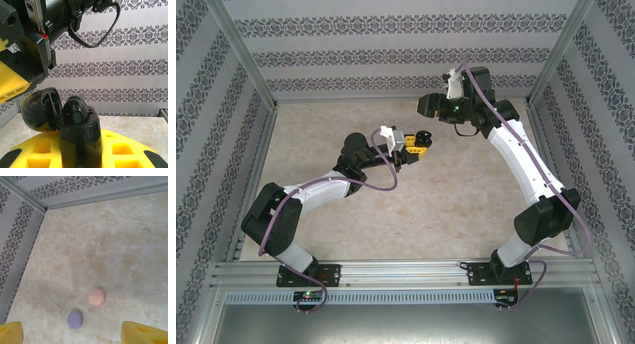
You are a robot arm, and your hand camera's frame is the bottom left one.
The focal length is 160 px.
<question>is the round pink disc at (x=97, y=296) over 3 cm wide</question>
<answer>Yes</answer>
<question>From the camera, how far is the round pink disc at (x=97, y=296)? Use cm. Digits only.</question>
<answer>43.7</answer>
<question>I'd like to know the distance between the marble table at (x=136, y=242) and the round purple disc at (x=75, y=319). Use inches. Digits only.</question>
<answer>10.8</answer>
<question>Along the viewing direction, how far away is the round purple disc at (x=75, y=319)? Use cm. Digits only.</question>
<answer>46.0</answer>
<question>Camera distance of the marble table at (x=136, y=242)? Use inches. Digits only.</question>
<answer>17.0</answer>
